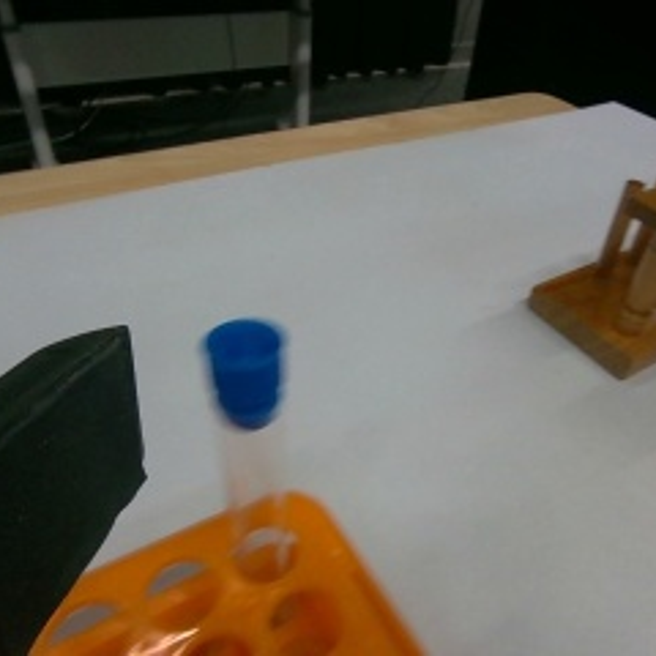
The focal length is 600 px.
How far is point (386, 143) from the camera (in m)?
0.537
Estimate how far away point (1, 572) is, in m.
0.060
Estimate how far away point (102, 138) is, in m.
1.846
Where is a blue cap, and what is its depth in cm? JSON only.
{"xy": [241, 343], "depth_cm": 12.1}
